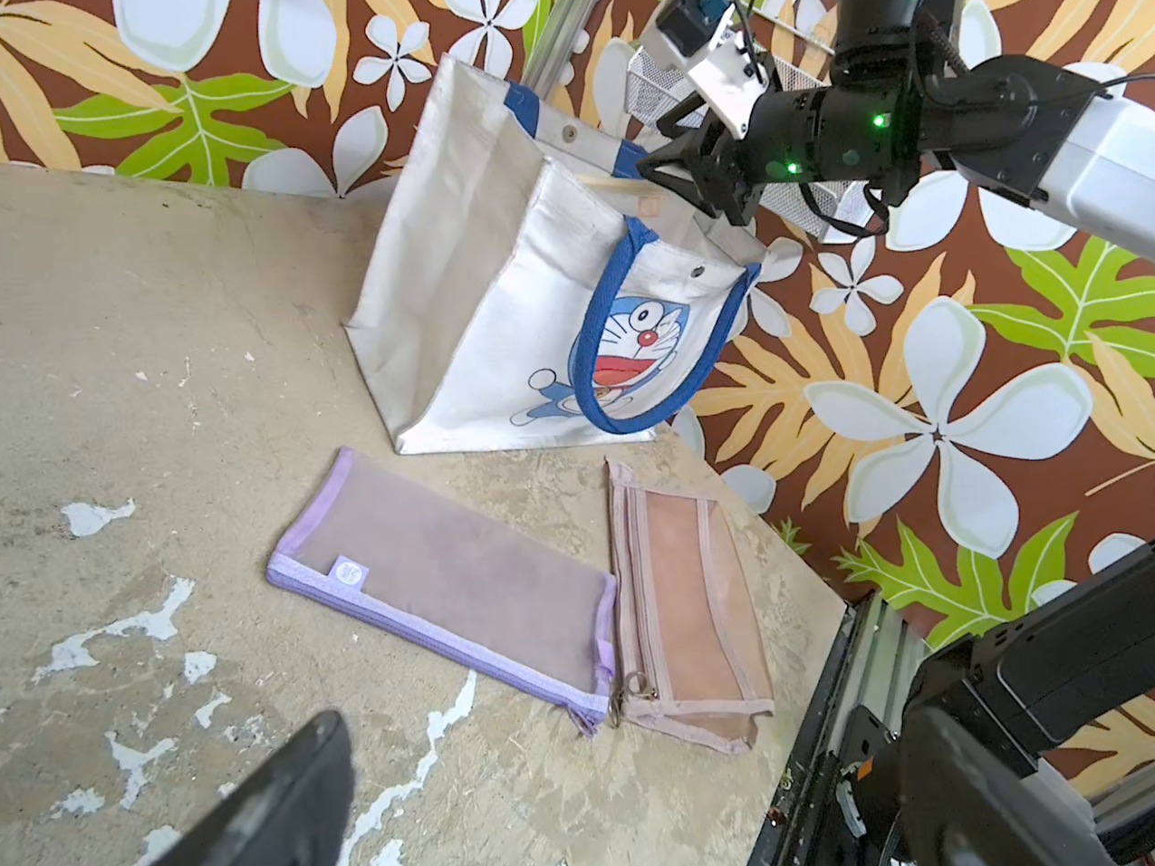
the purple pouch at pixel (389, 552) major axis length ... 22 cm
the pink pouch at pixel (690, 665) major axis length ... 21 cm
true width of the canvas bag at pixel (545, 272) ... 30 cm
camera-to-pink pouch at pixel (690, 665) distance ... 45 cm
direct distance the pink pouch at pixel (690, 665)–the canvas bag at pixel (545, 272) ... 29 cm
